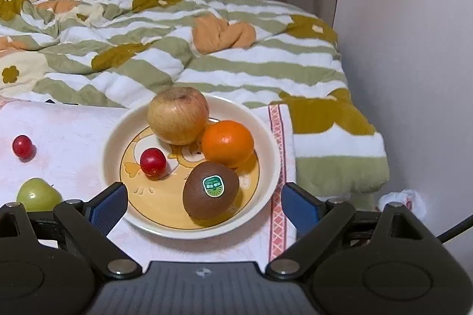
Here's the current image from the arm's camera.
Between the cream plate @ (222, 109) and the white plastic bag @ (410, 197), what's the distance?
approx. 564 mm
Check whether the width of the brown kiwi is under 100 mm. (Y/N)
Y
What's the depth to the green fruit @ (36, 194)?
approx. 239 mm
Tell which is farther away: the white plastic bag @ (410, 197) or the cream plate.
the white plastic bag
